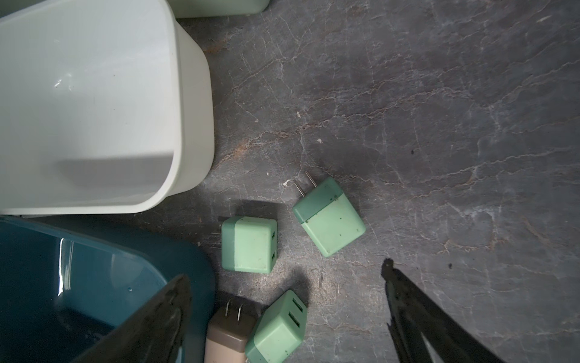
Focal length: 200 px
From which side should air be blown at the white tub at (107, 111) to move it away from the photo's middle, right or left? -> right
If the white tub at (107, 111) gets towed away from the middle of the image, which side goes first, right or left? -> left
